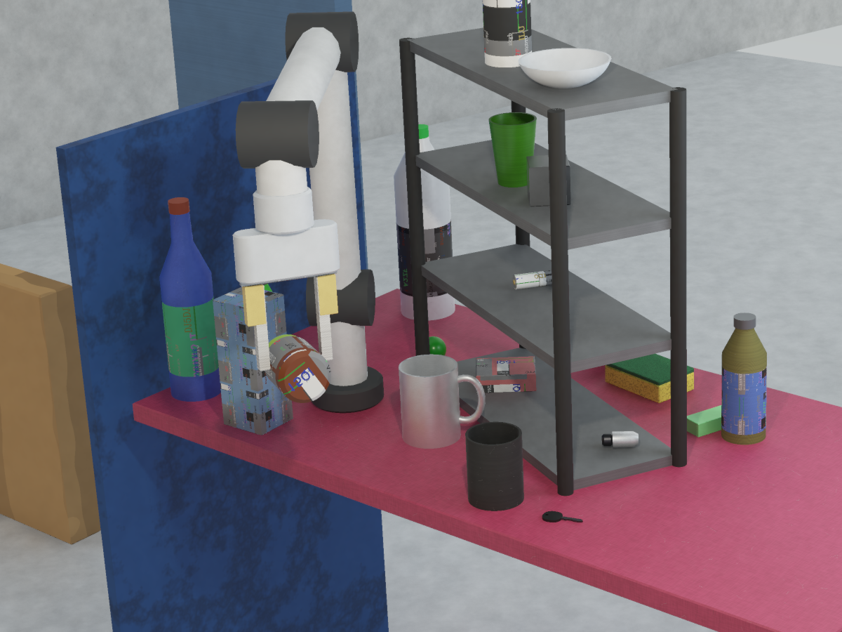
Operator: Distance of the box at pixel (238,366) relative to the block at pixel (704,422)?
[a] 0.66 metres
[b] 0.32 metres
Robot: [a]
Operator: Distance of the sponge at pixel (645,376) relative to the point at (189,307)?
[a] 0.42 metres
[b] 0.26 metres
[c] 0.67 metres
Robot: [c]
Operator: Distance of the mug at pixel (495,466) relative to the point at (756,423)?
[a] 0.40 metres
[b] 0.88 metres
Robot: [a]
Operator: Distance of the point at (377,289) relative to the point at (283,408)?
[a] 1.24 metres
[b] 2.70 metres
Robot: [b]
Operator: Distance of the point at (752,537) relative to the point at (560,414)?
[a] 0.29 metres
[b] 0.13 metres
Robot: [a]
Operator: Depth reading at the sponge at pixel (645,376)?
[a] 2.94 metres
[b] 1.66 metres
Robot: [a]
